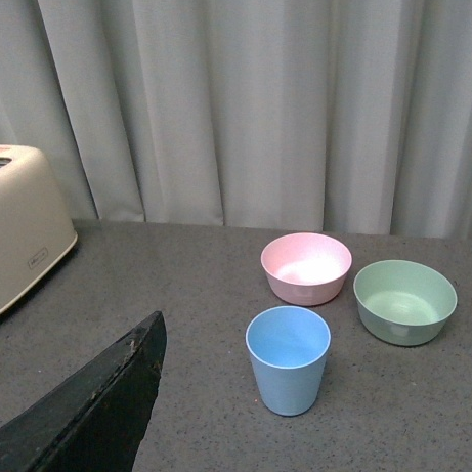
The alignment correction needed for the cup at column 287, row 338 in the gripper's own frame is 1.3 cm left and 23.1 cm down.
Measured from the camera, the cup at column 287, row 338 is 41.3 cm away.
